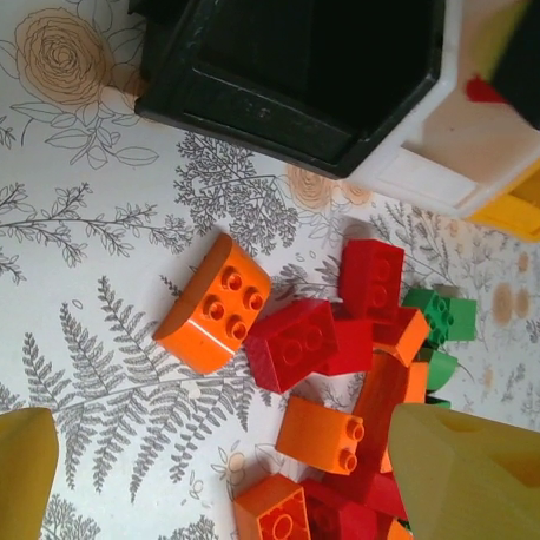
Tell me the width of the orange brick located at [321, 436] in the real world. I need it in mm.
42 mm

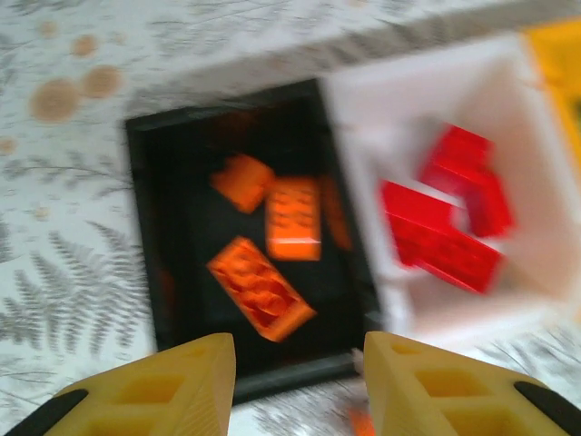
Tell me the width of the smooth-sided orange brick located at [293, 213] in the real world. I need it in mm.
37 mm

